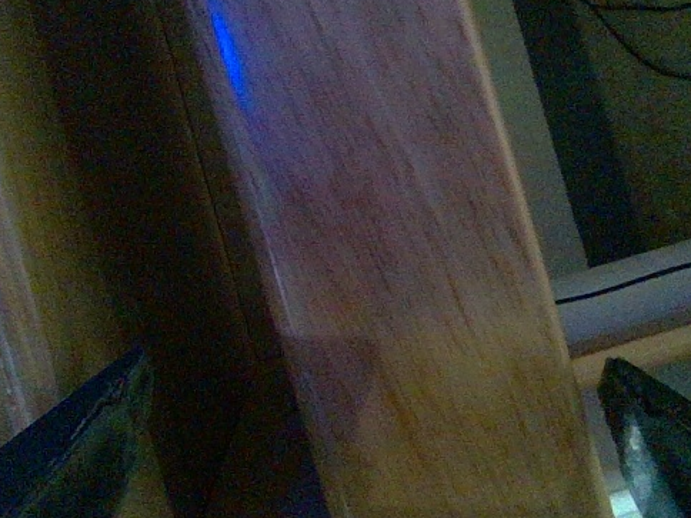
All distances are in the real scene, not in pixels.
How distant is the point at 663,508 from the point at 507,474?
23 mm

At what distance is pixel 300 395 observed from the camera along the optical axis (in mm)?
102

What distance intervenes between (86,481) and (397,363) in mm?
51

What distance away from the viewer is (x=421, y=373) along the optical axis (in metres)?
0.098

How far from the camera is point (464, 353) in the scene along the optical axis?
0.097 m

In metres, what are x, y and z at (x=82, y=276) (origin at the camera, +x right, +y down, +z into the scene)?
(-0.051, 0.003, 0.107)

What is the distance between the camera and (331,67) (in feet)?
0.312

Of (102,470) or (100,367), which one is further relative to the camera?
(100,367)

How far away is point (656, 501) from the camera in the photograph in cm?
9.1

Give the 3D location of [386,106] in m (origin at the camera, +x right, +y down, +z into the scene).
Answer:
(0.007, -0.025, 0.095)

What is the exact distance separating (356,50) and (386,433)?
65 mm

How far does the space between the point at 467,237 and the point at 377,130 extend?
23 mm

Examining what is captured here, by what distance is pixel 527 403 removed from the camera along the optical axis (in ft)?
0.317

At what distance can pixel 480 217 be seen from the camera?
0.095m

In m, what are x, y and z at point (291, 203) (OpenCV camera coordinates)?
(-0.009, -0.010, 0.098)

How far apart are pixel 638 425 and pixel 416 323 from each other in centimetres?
3.9

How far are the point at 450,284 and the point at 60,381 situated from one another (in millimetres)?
67

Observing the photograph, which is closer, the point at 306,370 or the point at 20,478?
the point at 20,478

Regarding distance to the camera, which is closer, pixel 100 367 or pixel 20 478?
pixel 20 478

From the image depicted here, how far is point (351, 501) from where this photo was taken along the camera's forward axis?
10.2 cm

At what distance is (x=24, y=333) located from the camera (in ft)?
0.290
